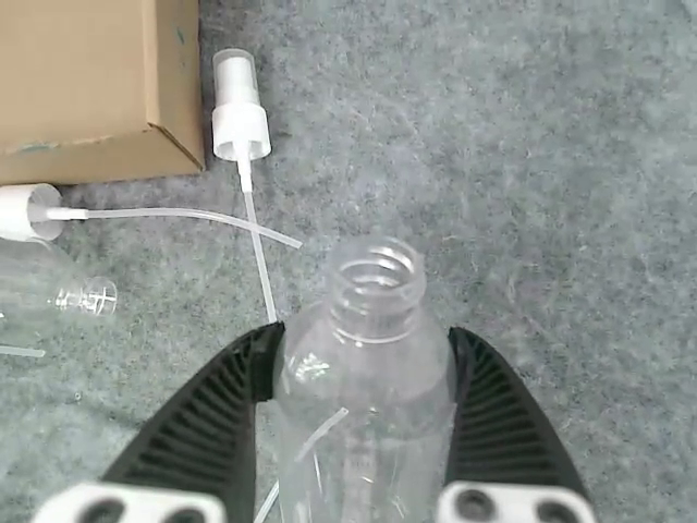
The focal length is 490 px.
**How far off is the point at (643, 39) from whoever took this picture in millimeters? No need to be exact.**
232 millimetres

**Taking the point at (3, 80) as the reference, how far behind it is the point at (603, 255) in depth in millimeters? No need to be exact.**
36 millimetres

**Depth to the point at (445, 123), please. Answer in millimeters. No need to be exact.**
225 millimetres

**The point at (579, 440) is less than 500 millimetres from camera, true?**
yes

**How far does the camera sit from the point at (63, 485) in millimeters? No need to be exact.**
203 millimetres

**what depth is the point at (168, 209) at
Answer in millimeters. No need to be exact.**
224 millimetres

